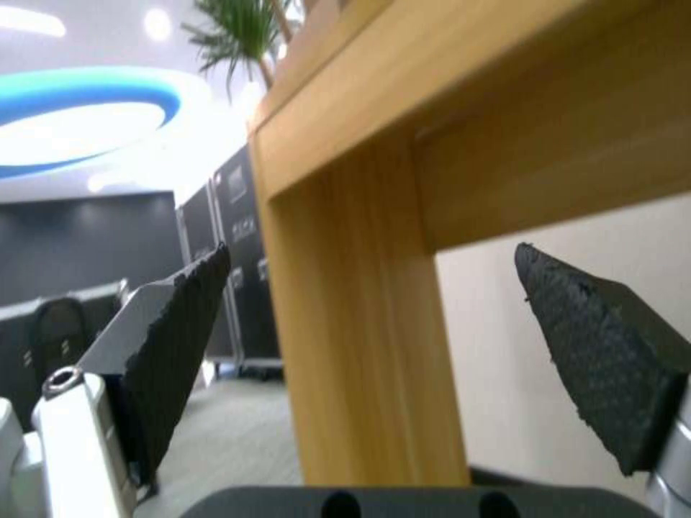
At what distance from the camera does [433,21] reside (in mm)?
265

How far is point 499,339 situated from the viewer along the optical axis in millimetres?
971

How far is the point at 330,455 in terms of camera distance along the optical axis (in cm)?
55.3

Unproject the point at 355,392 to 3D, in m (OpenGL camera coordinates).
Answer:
(0.014, -0.171, -0.599)

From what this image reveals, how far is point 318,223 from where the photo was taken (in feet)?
1.867

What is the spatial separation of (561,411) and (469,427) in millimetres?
275

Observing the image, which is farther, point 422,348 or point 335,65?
point 422,348

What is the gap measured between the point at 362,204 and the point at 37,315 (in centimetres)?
139.1

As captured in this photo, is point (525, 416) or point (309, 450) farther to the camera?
point (525, 416)

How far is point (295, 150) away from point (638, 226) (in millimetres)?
725

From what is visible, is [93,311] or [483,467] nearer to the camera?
[483,467]

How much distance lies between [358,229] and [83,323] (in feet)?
4.459

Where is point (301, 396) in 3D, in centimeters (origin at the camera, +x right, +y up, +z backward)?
(-6.8, -15.4, -52.5)

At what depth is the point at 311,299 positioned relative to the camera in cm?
55.0

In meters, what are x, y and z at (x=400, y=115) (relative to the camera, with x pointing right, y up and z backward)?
(0.045, 0.092, -0.297)

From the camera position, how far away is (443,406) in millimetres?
774

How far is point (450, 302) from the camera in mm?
1064

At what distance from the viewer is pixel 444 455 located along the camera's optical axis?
764mm

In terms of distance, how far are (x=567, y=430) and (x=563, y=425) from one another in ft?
0.039

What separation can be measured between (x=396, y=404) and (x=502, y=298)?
45.0 centimetres

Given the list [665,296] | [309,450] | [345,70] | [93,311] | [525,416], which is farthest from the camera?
[93,311]

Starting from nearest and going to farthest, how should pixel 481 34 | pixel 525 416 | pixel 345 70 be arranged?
pixel 481 34 → pixel 345 70 → pixel 525 416

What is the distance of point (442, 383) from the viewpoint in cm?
77.7
